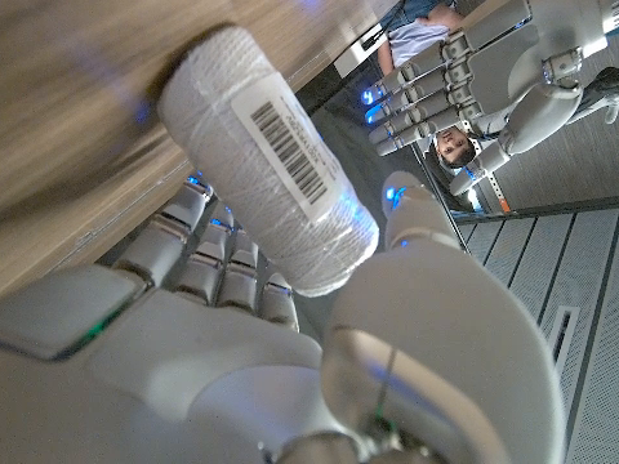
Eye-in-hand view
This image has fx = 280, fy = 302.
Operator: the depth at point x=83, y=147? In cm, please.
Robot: Approx. 9.6 cm
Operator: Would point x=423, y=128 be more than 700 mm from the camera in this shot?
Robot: Nope
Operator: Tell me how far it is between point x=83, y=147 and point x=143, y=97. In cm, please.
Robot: Approx. 2.7 cm
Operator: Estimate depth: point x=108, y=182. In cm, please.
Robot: Approx. 14.9 cm
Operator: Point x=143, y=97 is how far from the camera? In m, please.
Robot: Approx. 0.100 m
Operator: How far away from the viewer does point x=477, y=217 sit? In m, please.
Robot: Approx. 2.333 m
